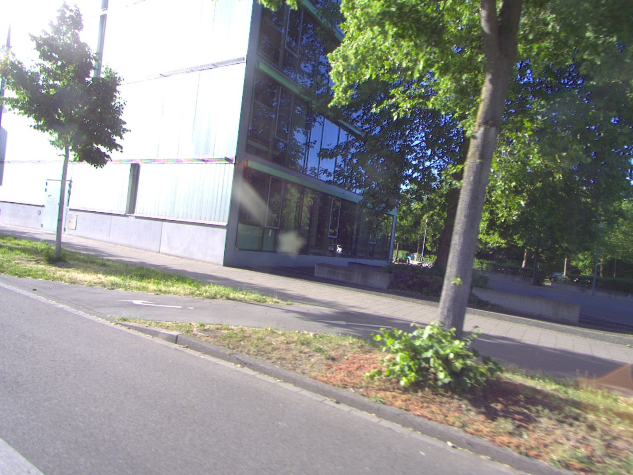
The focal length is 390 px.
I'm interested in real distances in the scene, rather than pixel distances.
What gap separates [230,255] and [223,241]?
559 mm

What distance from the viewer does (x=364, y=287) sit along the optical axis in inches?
511

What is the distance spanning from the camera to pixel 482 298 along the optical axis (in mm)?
12236

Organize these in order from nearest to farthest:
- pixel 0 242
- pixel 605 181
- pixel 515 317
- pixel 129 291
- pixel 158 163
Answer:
pixel 129 291 < pixel 515 317 < pixel 605 181 < pixel 0 242 < pixel 158 163

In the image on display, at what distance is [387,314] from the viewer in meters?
8.53

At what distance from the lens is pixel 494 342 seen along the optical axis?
700 cm

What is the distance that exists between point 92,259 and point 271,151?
756 cm

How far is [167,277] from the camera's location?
10438 mm

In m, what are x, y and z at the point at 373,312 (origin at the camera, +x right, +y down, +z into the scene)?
(1.28, 1.62, 8.68)

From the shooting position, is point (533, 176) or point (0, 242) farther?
point (0, 242)

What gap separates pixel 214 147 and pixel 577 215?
540 inches

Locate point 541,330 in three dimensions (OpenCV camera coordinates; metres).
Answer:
(5.10, 2.03, 8.57)

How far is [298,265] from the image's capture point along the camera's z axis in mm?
18440

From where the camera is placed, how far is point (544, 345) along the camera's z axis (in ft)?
23.6

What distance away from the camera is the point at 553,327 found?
9.26m

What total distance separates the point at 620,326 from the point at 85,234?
22.3m

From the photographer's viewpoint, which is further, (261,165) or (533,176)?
(261,165)

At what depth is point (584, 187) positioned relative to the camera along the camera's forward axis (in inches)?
619

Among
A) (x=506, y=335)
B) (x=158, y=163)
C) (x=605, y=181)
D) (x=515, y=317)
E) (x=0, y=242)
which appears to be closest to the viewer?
(x=506, y=335)

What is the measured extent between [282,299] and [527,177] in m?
6.72

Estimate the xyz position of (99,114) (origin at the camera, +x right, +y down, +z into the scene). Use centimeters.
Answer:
(-555, -302, 1037)

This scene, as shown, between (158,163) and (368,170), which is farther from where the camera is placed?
(158,163)

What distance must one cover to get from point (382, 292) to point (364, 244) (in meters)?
12.6
